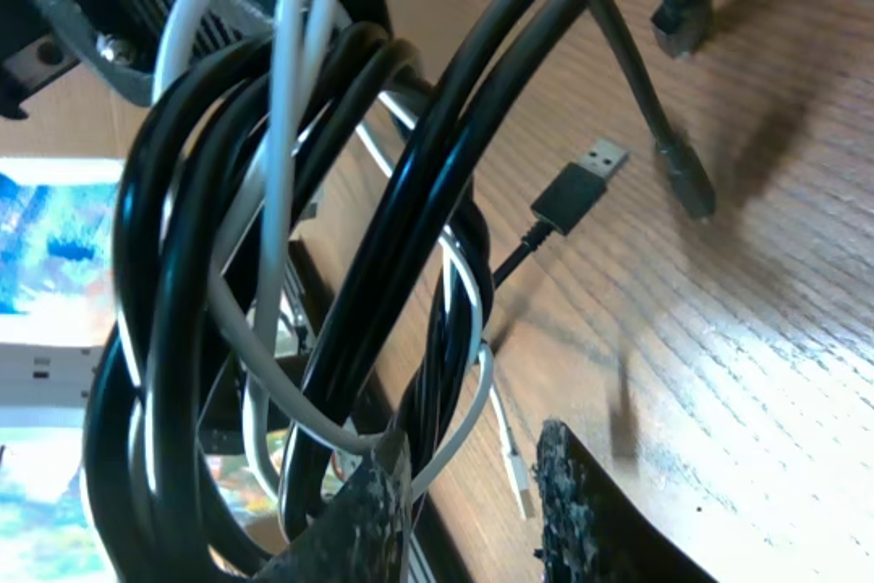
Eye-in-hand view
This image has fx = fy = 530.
| gripper tip distance to the black plug at x=680, y=38 | 5.6 inches |
